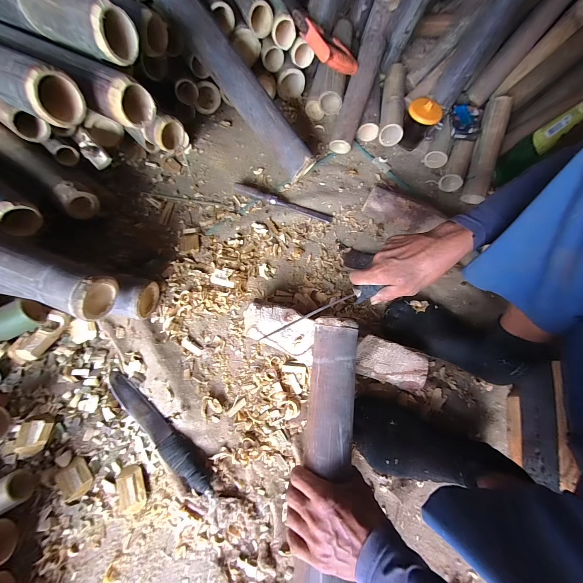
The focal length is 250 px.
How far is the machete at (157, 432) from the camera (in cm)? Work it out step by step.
Endpoints: (109, 383), (212, 486)
Real span: about 24.9 cm
Span in pixels = sqrt((212 - 109)^2 + (486 - 383)^2) = 146 px
Depth = focal length * real span / span in pixels = 250 * 24.9 / 146 = 42.6 cm
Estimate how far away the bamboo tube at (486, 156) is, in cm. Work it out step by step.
Endpoints: (503, 95), (471, 204)
Real span: about 26.8 cm
Span in pixels = sqrt((503 - 471)^2 + (204 - 95)^2) = 114 px
Depth = focal length * real span / span in pixels = 250 * 26.8 / 114 = 58.8 cm
